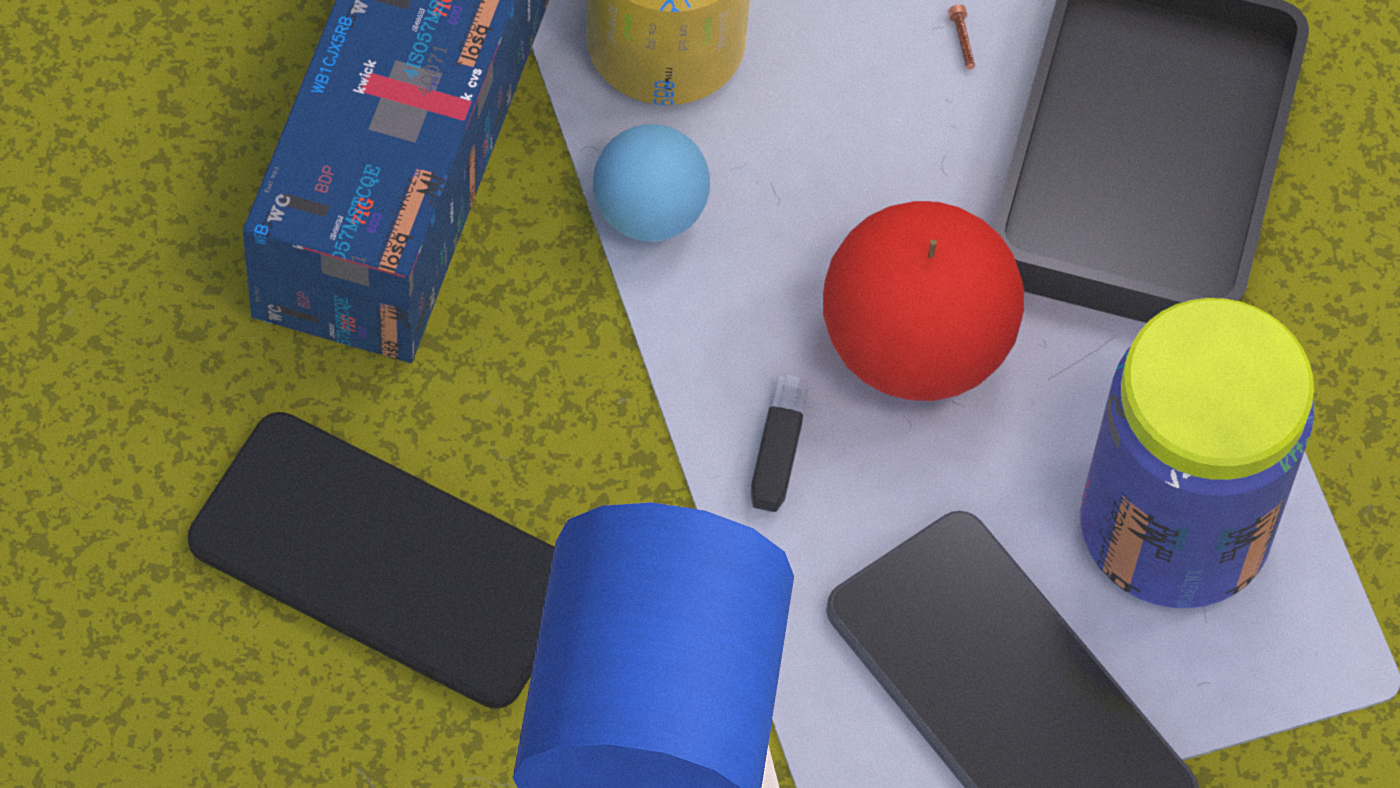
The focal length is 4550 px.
The camera is separated from the tray at (1150, 150) by 1.8 meters.
In camera coordinates, the phone at (379, 557) has a depth of 1.7 meters.
The depth of the bolt at (958, 18) is 1.9 meters.
From where the picture was taken, the jar at (1197, 452) is about 1.6 meters away.
